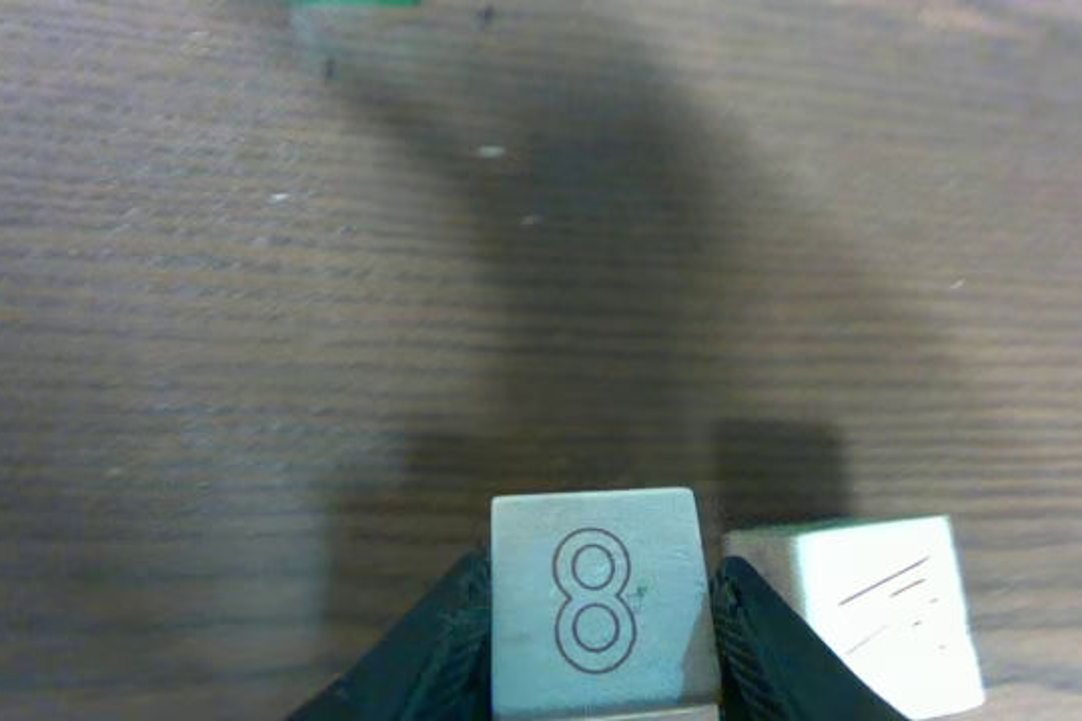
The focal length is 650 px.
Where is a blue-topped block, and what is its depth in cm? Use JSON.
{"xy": [600, 577], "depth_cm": 9.0}
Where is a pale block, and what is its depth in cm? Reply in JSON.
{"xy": [866, 577], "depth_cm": 10.8}
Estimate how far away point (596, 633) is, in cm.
8.7
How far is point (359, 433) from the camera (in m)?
0.12
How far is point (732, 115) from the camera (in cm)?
15.9
